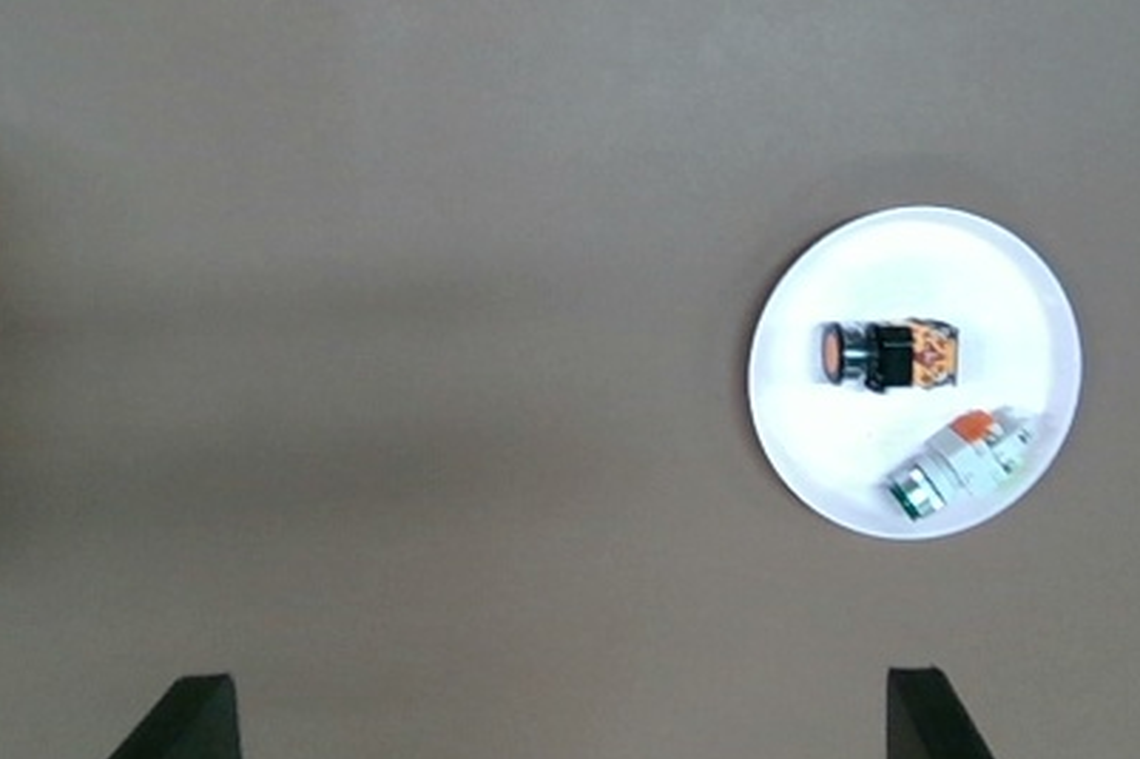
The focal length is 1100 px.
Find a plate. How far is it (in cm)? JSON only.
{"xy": [908, 260], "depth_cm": 60.7}
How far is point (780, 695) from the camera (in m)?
0.640
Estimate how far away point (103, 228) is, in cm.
57.9
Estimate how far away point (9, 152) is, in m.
0.570
